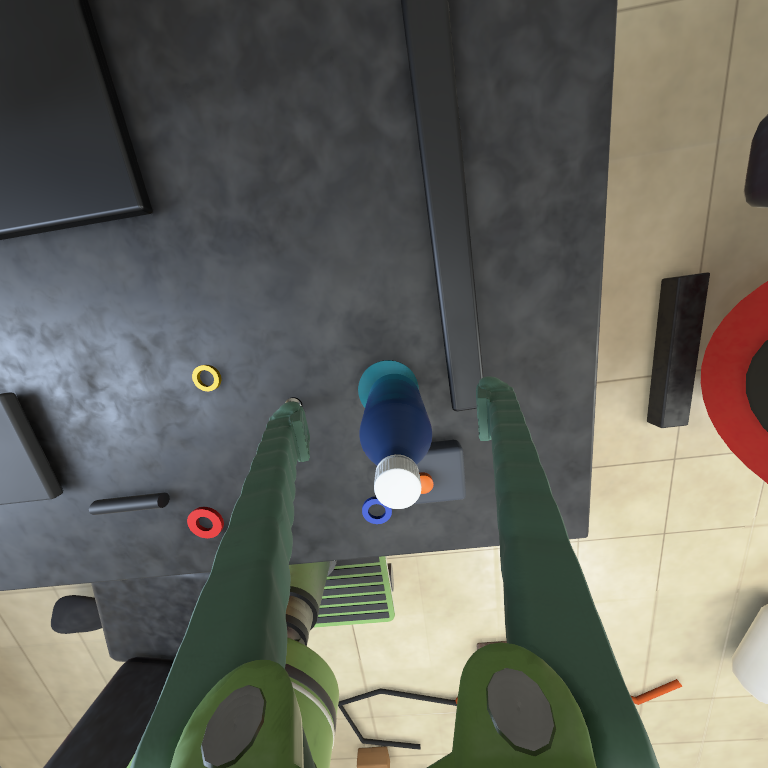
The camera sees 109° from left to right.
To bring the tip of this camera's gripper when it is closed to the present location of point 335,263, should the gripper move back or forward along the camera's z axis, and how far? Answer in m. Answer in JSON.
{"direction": "forward", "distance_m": 0.135}

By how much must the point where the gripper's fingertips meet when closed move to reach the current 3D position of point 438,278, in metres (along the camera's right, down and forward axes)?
(0.066, -0.162, 0.125)

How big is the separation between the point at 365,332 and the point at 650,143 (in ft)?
4.91

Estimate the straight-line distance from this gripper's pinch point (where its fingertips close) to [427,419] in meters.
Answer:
0.06

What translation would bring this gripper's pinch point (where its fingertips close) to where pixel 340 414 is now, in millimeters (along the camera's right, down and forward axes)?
(-73, 24, 189)

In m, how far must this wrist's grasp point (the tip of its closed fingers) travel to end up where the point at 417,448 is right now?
0.04

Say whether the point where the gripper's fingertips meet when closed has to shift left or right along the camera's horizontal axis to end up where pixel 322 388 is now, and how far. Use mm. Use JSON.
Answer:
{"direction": "left", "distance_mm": 98}

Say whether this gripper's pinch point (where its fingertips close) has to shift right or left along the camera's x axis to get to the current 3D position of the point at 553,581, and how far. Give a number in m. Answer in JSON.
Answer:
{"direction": "right", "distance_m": 0.033}

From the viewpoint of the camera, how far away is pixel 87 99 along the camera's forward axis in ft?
1.01

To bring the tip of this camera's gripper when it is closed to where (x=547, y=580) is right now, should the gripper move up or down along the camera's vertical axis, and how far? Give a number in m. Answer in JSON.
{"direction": "down", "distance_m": 0.022}

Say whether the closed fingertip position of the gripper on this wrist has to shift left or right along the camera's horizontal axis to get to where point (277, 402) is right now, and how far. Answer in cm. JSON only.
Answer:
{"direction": "left", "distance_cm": 16.9}

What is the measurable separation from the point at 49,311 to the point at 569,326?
0.74 metres

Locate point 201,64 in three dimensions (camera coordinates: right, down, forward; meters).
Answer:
(-0.213, -0.372, 0.317)

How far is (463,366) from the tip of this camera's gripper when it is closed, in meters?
0.19

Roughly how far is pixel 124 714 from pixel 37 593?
1617 millimetres

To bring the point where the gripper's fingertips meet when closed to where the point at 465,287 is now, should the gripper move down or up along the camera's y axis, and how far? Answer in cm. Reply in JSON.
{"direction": "up", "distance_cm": 15.0}

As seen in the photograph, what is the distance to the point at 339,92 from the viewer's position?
1.053ft

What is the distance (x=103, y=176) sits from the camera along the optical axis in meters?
0.33

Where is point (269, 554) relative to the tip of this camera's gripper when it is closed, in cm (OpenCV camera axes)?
(-4.1, 3.0, -14.7)

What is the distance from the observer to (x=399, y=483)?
0.19 metres
